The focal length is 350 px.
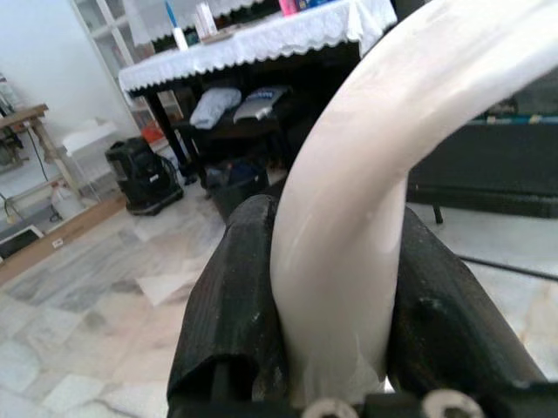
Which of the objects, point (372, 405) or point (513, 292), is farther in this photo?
point (513, 292)

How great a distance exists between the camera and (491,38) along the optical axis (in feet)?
0.21

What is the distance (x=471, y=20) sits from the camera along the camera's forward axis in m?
0.07

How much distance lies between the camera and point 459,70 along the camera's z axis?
6.8 cm

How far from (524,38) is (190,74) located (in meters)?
1.47

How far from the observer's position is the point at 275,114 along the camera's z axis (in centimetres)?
121.3

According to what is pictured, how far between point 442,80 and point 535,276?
0.85 meters

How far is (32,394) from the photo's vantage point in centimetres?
99.8

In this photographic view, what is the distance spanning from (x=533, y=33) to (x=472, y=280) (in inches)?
1.84

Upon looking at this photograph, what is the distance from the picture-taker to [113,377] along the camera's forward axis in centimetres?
96.3

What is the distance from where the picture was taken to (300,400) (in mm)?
63

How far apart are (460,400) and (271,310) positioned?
3.9cm

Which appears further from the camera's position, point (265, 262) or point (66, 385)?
point (66, 385)

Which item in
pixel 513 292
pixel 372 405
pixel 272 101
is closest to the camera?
pixel 372 405

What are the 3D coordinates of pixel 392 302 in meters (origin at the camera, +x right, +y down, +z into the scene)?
(0.020, 0.017, 0.062)

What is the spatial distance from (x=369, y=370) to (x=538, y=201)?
2.080 feet

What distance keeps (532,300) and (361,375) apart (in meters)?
0.97

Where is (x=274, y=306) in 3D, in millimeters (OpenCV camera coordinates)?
(-1, 18, 62)

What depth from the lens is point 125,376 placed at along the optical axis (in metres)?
0.95

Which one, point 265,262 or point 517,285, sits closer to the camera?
point 265,262

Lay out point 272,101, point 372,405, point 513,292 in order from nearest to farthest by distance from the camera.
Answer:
point 372,405
point 513,292
point 272,101

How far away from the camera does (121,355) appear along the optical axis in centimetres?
101.7

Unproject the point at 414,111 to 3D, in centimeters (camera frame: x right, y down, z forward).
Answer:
(2.8, -1.9, 7.2)
